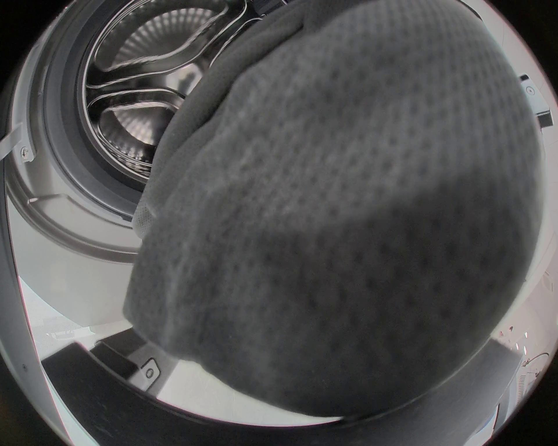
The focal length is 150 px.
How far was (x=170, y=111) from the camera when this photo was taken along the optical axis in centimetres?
25.4

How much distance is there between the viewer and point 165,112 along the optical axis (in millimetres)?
248
